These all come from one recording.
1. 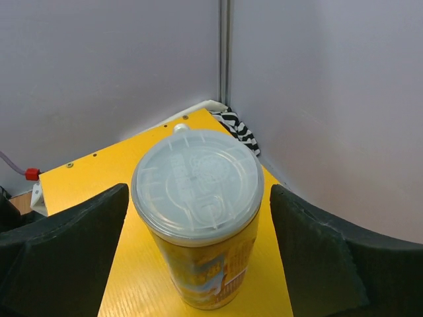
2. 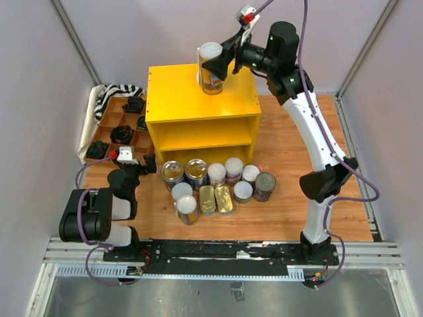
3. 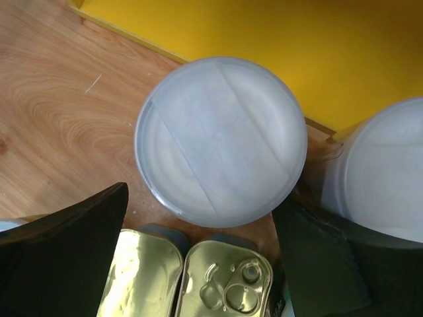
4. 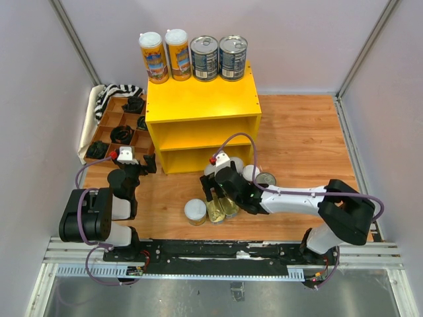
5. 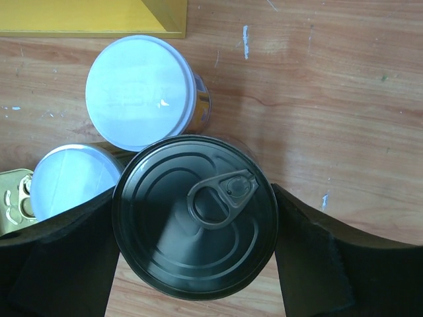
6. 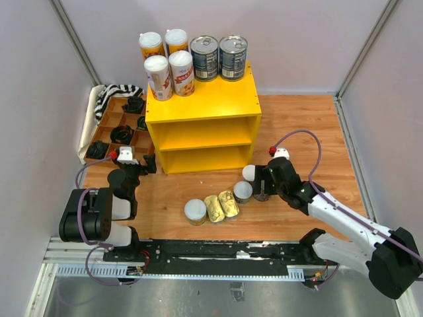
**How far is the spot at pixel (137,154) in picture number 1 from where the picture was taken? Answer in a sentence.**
The spot at pixel (137,154) in picture number 1 is at a depth of 13.1 inches.

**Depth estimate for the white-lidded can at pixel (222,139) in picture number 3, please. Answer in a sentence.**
From where the picture was taken, the white-lidded can at pixel (222,139) in picture number 3 is about 3.7 inches away.

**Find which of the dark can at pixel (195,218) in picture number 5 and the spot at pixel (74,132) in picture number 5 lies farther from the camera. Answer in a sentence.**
Measured from the camera, the farther of the dark can at pixel (195,218) in picture number 5 and the spot at pixel (74,132) in picture number 5 is the spot at pixel (74,132) in picture number 5.

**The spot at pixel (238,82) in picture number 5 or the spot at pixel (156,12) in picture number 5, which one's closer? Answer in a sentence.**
Of the spot at pixel (156,12) in picture number 5 and the spot at pixel (238,82) in picture number 5, the shallower in depth is the spot at pixel (156,12) in picture number 5.

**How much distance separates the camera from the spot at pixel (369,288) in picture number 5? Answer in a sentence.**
Measured from the camera, the spot at pixel (369,288) in picture number 5 is 2.2 inches away.

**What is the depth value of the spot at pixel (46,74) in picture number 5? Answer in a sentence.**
The camera sees the spot at pixel (46,74) in picture number 5 at a depth of 9.2 inches.

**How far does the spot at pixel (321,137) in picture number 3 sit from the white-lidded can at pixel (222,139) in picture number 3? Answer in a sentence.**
In the real scene, the white-lidded can at pixel (222,139) in picture number 3 and the spot at pixel (321,137) in picture number 3 are separated by 5.8 inches, point to point.

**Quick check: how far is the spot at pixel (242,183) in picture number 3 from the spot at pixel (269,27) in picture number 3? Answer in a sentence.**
The actual distance between the spot at pixel (242,183) in picture number 3 and the spot at pixel (269,27) in picture number 3 is close to 6.9 inches.

